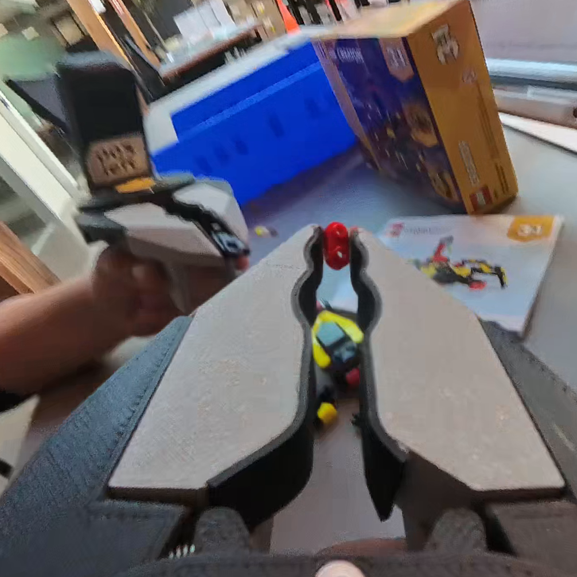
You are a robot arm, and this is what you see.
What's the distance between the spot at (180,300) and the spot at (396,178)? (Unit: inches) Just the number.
9.8
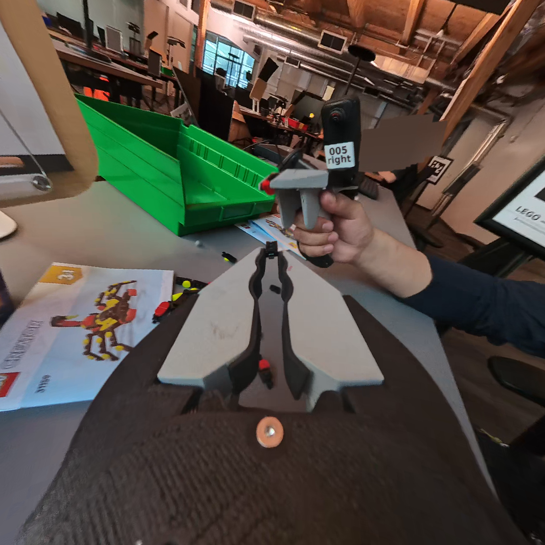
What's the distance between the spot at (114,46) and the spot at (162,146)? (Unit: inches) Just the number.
216.0
